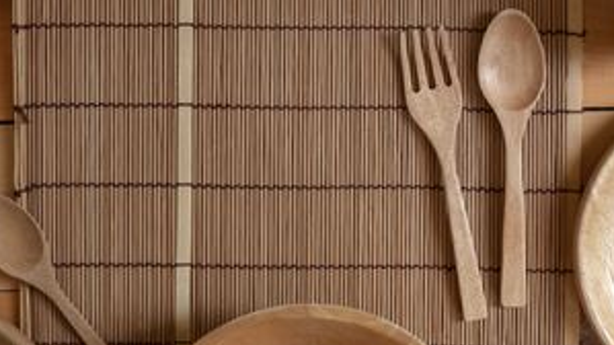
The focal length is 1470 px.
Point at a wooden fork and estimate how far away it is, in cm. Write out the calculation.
Position in the image: (444, 140)
Edges: (417, 31), (477, 319)
Size in the image = sqrt((477 - 417)^2 + (319 - 31)^2) = 294 px
Real size ≈ 20.1 cm
Distance = focal length * real size / size in the image = 1470 * 20.1 / 294 = 100.5 cm
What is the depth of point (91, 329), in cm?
100.1
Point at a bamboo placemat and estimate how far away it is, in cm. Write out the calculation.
Position in the image: (284, 130)
Edges: (17, 109), (576, 155)
Size in the image = sqrt((576 - 17)^2 + (155 - 109)^2) = 561 px
Real size ≈ 38.5 cm
Distance = focal length * real size / size in the image = 1470 * 38.5 / 561 = 100.9 cm
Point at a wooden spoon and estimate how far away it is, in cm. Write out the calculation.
Position in the image: (512, 111)
Edges: (512, 9), (514, 307)
Size in the image = sqrt((514 - 512)^2 + (307 - 9)^2) = 298 px
Real size ≈ 20.4 cm
Distance = focal length * real size / size in the image = 1470 * 20.4 / 298 = 100.6 cm
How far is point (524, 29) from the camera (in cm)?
100.6
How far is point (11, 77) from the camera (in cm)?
101.6
